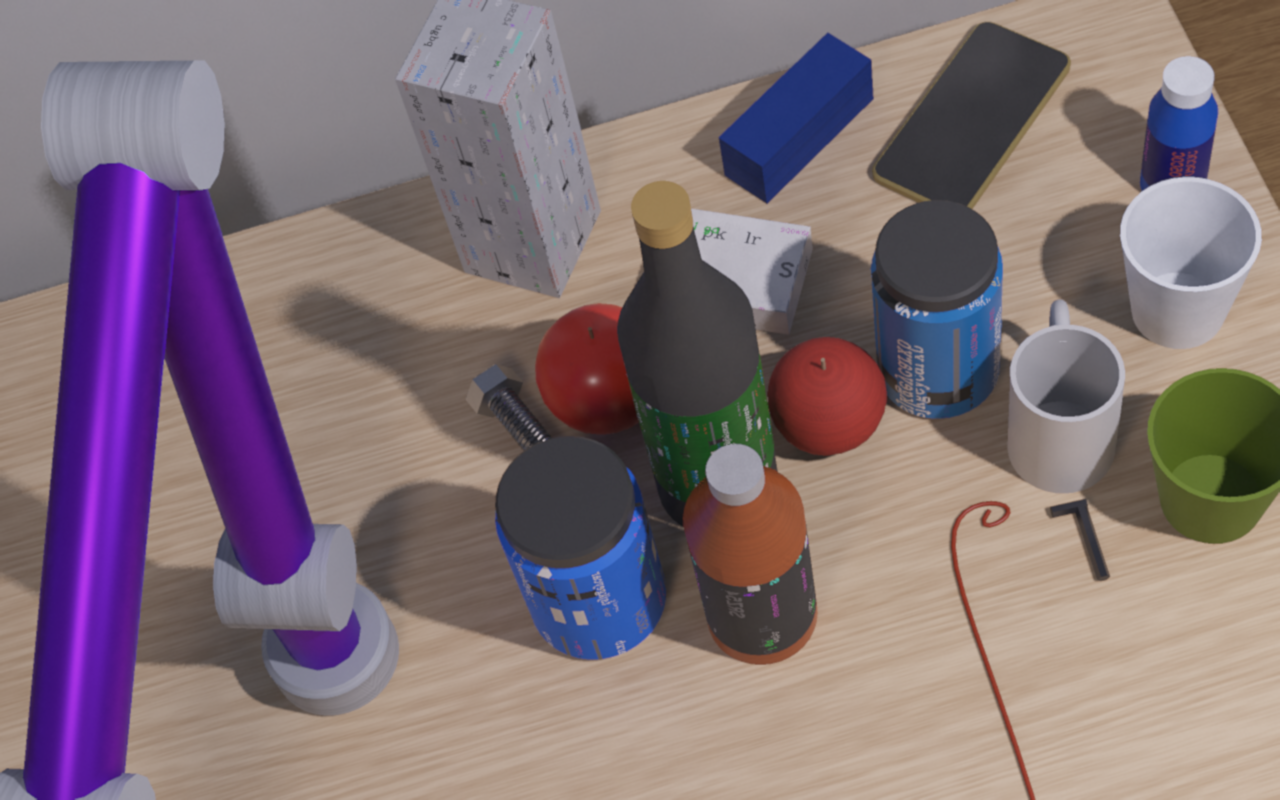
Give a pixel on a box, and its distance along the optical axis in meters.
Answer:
(501, 140), 1.284 meters

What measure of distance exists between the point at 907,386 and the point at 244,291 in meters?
0.46

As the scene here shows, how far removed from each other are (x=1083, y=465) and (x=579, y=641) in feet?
1.04

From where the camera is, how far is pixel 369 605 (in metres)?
1.30

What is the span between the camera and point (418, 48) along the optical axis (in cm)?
127.8

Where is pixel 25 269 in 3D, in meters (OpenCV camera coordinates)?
(-0.539, -0.115, 1.896)

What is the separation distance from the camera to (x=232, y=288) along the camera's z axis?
3.475 feet

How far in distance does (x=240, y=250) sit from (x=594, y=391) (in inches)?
12.35

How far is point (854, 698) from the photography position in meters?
1.26

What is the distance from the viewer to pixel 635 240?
1.45 meters

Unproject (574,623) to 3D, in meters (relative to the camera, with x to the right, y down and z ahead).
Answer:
(-0.038, 0.129, 1.247)

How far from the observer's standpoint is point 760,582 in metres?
1.19

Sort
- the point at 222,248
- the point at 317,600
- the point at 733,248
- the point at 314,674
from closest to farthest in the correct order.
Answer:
the point at 222,248
the point at 317,600
the point at 314,674
the point at 733,248

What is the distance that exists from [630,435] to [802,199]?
20.8cm

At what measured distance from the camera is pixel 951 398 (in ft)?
4.34

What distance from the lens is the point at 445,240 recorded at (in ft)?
4.81

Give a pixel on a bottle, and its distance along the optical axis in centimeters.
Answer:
[688, 352], 115.7 centimeters

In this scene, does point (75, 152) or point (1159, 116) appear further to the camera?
point (1159, 116)

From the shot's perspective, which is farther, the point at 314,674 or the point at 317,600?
the point at 314,674
